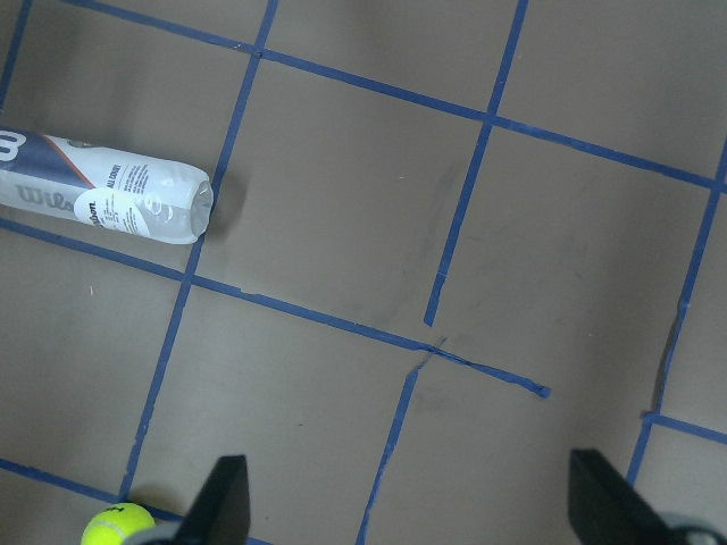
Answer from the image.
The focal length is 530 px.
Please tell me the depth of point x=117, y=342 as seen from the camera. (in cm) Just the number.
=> 53.5
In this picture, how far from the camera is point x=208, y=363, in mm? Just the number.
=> 533
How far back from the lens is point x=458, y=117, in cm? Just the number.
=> 52.6
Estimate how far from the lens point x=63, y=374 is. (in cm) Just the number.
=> 53.6
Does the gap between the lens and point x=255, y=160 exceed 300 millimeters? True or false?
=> True.
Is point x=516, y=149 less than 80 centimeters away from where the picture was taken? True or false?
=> True.
